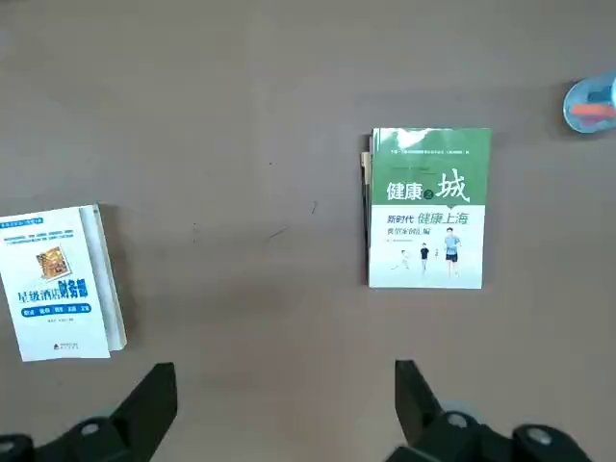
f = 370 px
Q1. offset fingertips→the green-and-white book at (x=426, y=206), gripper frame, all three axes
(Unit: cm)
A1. Head 18.1 cm right, 4.7 cm up and 40.6 cm forward.

